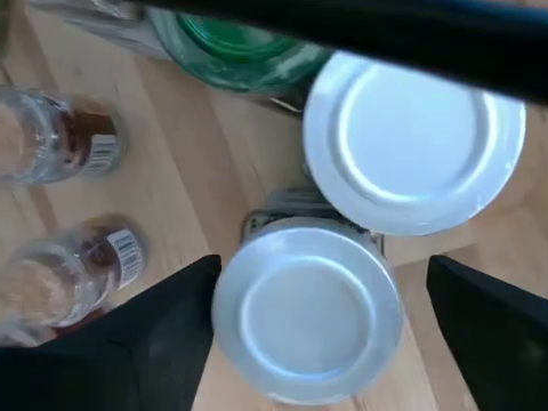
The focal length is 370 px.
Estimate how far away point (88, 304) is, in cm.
15.7
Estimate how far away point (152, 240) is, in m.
0.201
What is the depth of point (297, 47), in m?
0.077
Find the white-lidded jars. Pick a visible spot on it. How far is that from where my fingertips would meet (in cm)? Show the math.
Where the fingertips would meet: at (325, 270), depth: about 10.9 cm
White-lidded jars: at (307, 316), depth: about 8.6 cm
Ahead = object depth - fingertip depth = 8.6 - 10.9 = -2.3 cm
Right of the fingertips: about -0.6 cm
Down from the fingertips: about 0.7 cm
Total distance = sqrt(ahead^2 + right^2 + down^2) = sqrt((-2.3)^2 + (-0.6)^2 + 0.7^2) = 2.5 cm
